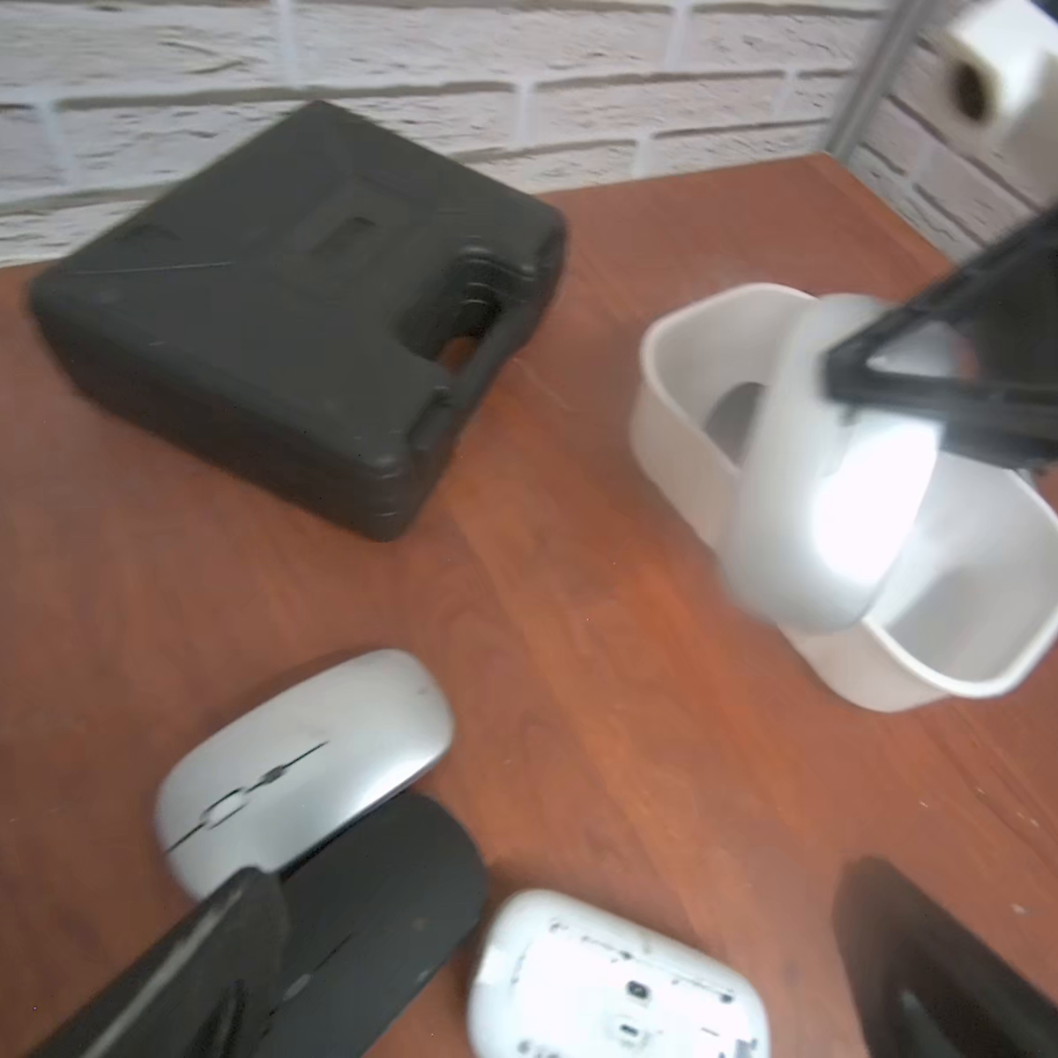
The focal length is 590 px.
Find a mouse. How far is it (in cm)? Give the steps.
Pixel: (353, 733)
Opposite edges: (257, 707), (338, 829)
Size in the image = √((338 - 257)² + (829 - 707)²) = 146 px
Physical size ≈ 5.5 cm
Distance = focal length × physical size / size in the image = 590 × 5.5 / 146 = 22.2 cm
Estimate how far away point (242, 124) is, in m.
0.375
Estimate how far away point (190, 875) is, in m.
0.211
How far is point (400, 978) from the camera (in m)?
0.202
